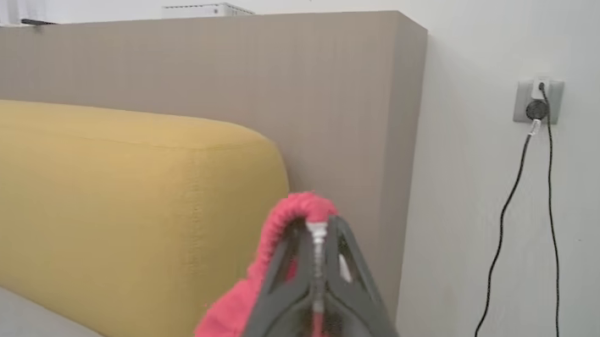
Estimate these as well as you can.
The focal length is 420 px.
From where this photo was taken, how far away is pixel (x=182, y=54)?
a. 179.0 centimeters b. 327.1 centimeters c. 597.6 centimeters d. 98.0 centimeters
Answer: d
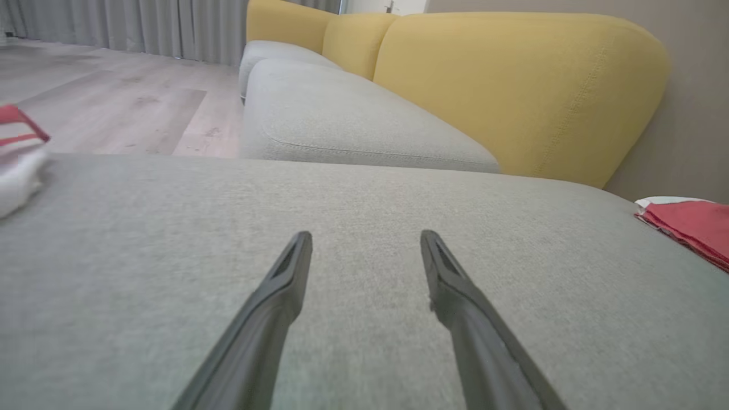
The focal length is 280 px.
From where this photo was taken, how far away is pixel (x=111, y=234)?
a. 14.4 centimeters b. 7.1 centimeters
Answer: a
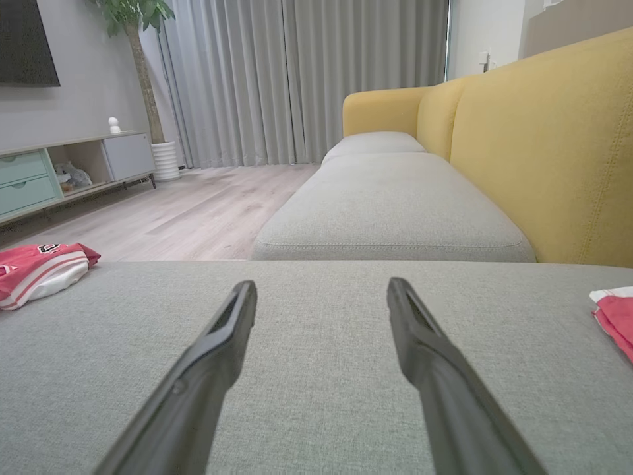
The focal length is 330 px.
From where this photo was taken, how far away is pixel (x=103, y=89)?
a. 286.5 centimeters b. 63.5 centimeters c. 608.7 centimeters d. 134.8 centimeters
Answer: a
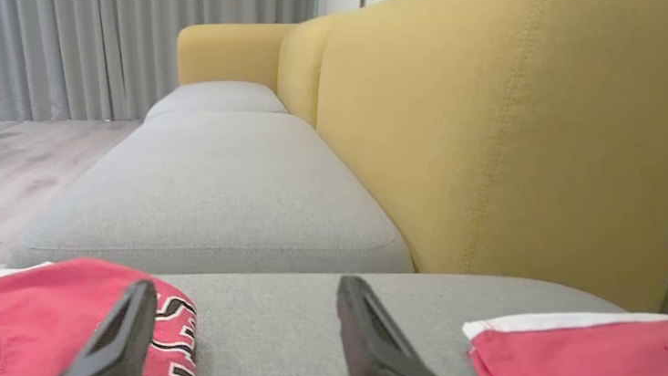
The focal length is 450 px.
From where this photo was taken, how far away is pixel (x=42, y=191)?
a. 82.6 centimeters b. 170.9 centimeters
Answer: b
